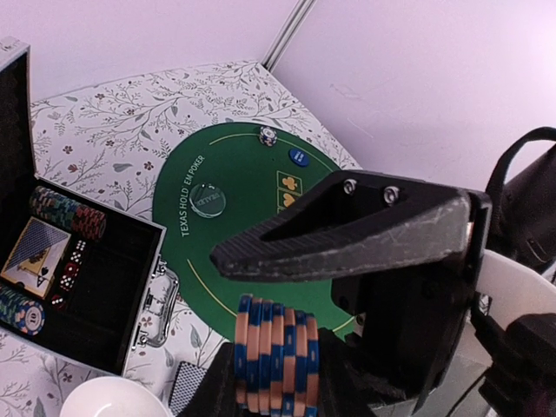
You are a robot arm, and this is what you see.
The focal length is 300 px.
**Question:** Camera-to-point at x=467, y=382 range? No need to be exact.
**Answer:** Approx. 0.53 meters.

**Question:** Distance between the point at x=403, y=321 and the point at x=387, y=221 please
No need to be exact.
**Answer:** Approx. 0.06 meters.

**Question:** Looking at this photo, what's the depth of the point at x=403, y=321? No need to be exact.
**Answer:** Approx. 0.11 meters.

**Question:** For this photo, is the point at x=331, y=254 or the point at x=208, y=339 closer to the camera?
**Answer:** The point at x=331, y=254.

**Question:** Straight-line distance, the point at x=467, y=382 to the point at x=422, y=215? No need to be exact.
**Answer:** Approx. 0.75 meters.

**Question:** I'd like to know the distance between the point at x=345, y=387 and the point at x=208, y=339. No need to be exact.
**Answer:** Approx. 0.34 meters.

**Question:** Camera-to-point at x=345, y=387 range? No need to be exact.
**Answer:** Approx. 0.06 meters.

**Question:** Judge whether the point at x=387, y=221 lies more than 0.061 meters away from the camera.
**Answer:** Yes.

